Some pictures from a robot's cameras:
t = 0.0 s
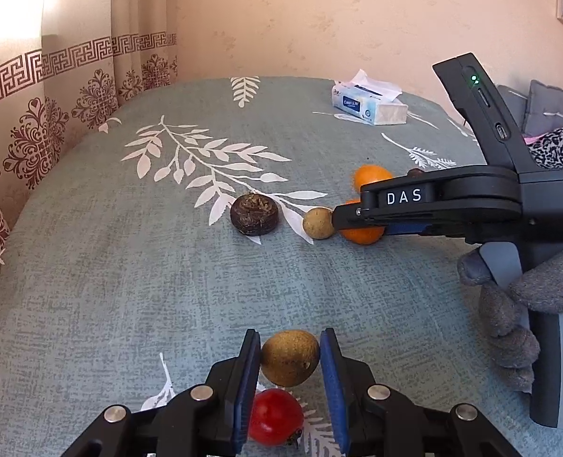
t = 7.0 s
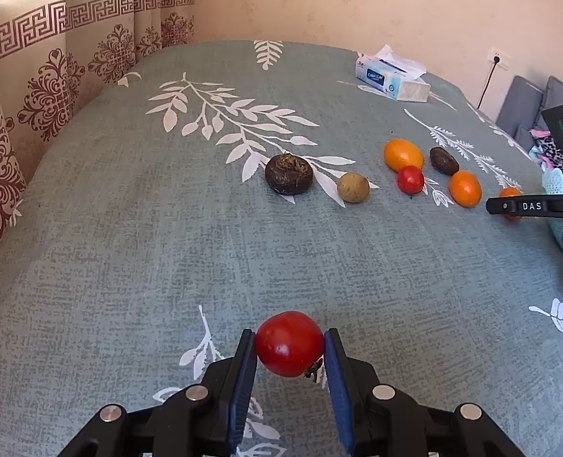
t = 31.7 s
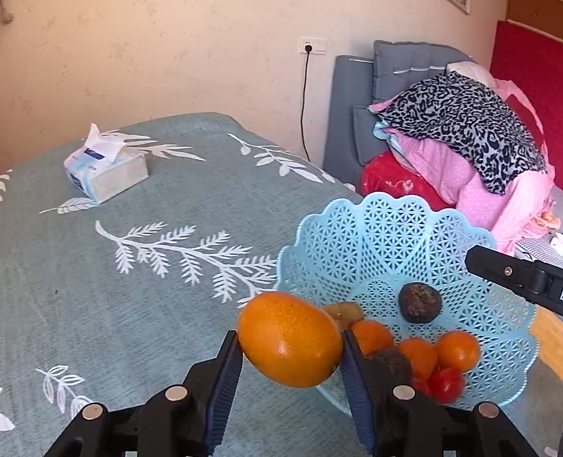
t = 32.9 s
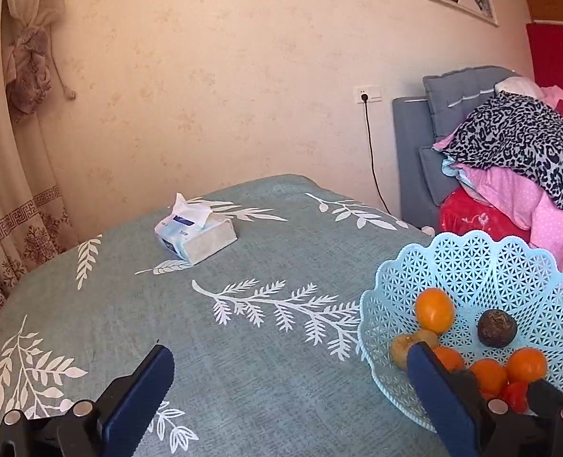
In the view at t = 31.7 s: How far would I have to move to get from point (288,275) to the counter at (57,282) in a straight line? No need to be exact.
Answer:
approx 243 millimetres
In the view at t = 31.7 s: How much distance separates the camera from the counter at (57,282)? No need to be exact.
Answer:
Close to 235 millimetres.
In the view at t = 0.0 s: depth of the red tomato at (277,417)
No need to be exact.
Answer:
Somewhere near 107 millimetres.
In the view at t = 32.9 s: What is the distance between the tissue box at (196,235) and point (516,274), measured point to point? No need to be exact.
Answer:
I get 420 millimetres.
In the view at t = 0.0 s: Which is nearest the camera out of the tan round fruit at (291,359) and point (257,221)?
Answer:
The tan round fruit at (291,359) is nearer.
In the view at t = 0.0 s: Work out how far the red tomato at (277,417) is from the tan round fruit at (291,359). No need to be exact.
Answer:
Just about 29 millimetres.
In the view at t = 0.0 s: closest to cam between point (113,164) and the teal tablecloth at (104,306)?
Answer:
The teal tablecloth at (104,306) is nearer the lens.
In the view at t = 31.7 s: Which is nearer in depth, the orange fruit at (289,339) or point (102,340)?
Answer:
the orange fruit at (289,339)
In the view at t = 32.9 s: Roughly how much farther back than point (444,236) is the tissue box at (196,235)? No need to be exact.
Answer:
The gap is 159 millimetres.
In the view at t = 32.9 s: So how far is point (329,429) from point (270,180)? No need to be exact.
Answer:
About 553 millimetres, straight-line.
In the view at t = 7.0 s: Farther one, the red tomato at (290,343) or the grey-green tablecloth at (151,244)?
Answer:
I'd go with the grey-green tablecloth.
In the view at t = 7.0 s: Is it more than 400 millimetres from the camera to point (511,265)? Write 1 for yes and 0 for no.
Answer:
0
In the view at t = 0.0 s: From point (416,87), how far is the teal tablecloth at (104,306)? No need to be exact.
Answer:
Around 1565 millimetres, point to point.
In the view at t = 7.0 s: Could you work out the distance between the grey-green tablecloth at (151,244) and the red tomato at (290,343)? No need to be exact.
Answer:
Approximately 127 millimetres.
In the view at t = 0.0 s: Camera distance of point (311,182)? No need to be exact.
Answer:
Depth: 313 millimetres.
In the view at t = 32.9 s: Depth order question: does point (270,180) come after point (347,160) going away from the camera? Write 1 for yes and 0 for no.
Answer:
0
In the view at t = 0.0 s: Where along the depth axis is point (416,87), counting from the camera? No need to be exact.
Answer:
Its depth is about 1254 millimetres.
